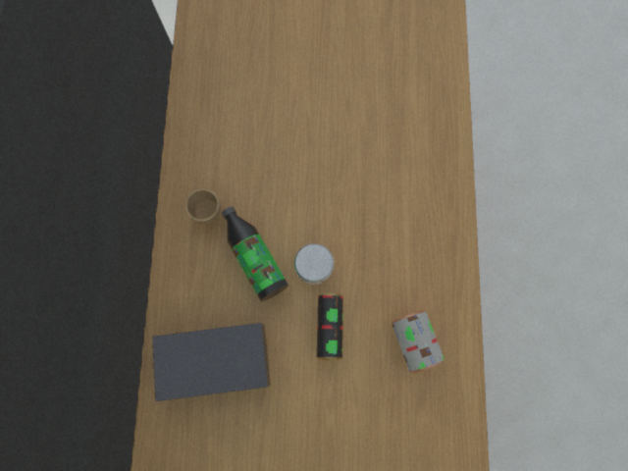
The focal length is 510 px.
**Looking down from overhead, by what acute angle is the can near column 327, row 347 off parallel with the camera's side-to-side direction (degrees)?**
89°

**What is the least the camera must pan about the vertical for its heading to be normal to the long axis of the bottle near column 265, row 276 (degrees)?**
60°

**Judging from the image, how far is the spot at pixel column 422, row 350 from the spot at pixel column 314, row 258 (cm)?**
28.8 centimetres

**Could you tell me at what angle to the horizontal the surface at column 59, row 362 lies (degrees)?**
90°

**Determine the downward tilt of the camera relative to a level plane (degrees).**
77°

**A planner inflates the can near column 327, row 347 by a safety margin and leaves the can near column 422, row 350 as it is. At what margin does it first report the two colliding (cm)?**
10.0 centimetres

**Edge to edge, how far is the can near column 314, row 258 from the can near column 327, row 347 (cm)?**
2.5 centimetres

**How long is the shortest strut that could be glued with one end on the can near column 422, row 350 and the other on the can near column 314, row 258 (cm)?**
16.1 centimetres

